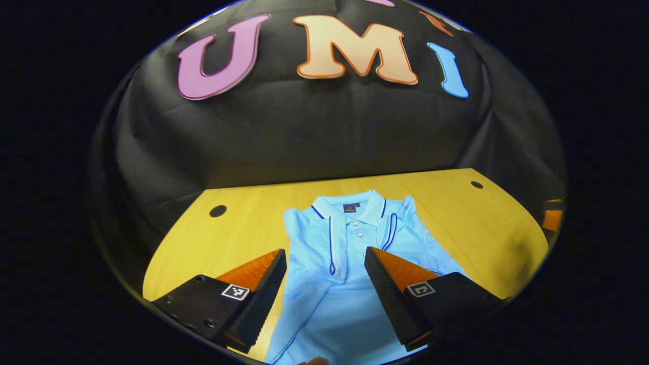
Measured from the camera, the light-blue polo shirt located at column 349, row 253 is 23 centimeters away.
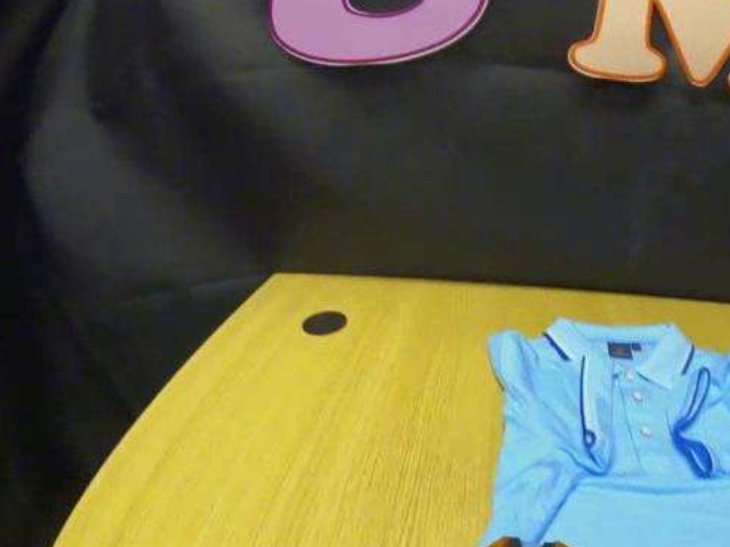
Measured from the camera, the spot at pixel column 638, row 415 is 33 centimeters away.
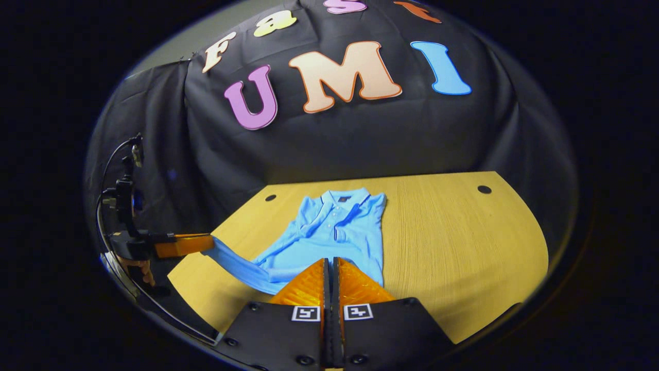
Measured from the camera, the black cloth wall located at column 335, row 144 is 60 centimeters away.
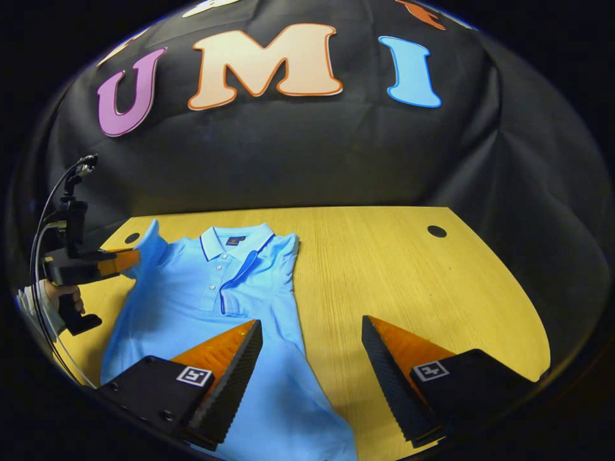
Measured from the camera, the light blue polo shirt located at column 189, row 301 is 28 centimeters away.
